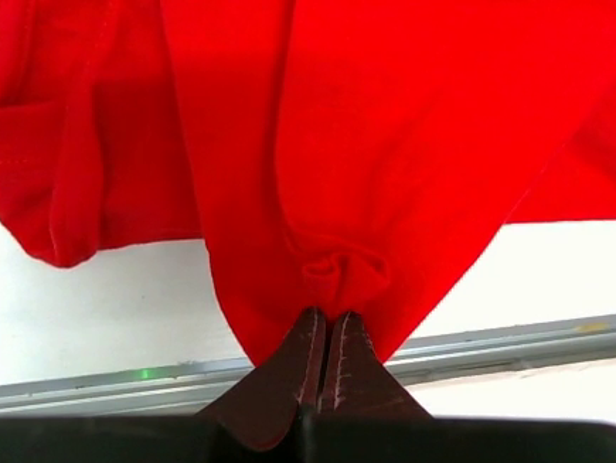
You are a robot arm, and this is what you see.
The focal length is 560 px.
The surface at x=554, y=313 sits 28.1 cm from the camera.
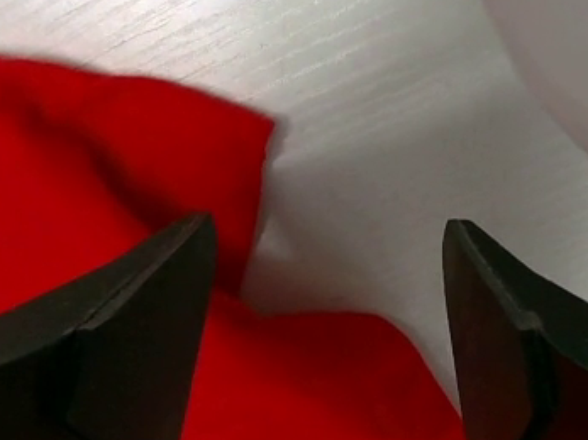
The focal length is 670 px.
The surface at x=282, y=110 sits 17.1 cm from the camera.
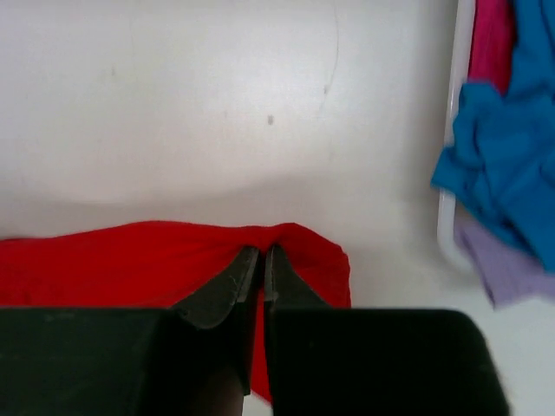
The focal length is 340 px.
The surface at x=513, y=326 sits 41.4 cm from the camera.
